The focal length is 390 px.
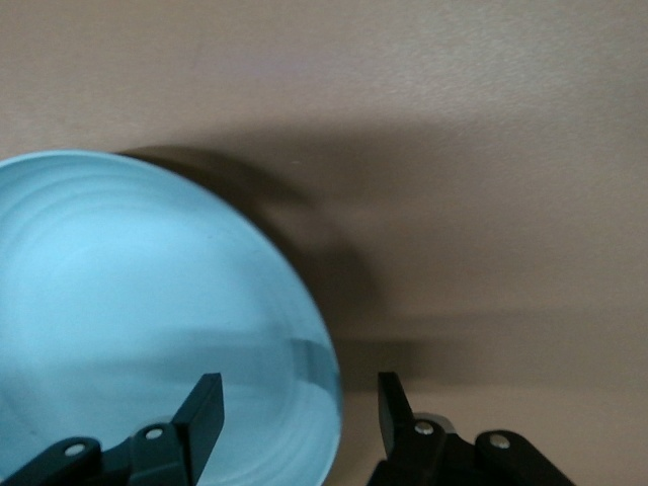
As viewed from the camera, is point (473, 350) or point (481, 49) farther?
point (473, 350)

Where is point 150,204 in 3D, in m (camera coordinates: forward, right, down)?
(0.162, -0.073, -0.017)

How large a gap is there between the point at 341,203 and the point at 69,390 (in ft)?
0.557

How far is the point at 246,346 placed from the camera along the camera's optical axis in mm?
179

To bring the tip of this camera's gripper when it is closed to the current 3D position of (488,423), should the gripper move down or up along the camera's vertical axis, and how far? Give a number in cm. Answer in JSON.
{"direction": "down", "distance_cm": 2.0}

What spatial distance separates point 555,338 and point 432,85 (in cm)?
11.1

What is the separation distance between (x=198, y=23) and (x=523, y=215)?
13.8cm

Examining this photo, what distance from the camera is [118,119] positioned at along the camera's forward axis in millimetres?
156

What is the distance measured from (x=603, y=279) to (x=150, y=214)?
7.15 inches

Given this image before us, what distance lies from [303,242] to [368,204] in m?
0.031

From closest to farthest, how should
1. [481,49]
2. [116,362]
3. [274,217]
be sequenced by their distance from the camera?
[481,49] → [274,217] → [116,362]

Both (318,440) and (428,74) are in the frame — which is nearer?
(428,74)

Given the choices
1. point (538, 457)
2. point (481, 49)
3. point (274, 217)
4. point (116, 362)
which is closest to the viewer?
point (538, 457)

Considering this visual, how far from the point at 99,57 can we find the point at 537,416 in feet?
0.761

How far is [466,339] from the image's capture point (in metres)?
0.163

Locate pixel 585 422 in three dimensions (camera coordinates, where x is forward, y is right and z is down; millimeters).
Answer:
(166, 111, 76)

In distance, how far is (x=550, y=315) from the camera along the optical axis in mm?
154

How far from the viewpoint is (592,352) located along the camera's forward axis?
157 mm

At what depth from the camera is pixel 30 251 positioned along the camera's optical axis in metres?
0.177

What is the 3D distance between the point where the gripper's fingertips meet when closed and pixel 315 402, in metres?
0.015

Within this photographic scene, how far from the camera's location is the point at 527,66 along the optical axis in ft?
0.428

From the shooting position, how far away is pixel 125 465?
104mm

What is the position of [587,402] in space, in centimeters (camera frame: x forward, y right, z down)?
(16.3, 11.0, 6.6)

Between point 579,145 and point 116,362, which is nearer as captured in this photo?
point 579,145

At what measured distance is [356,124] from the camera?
144mm

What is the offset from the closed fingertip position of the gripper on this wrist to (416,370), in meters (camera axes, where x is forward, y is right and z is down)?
(0.007, 0.050, -0.005)

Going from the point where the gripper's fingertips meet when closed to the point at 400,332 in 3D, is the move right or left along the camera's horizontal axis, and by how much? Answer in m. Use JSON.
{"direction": "right", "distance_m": 0.042}
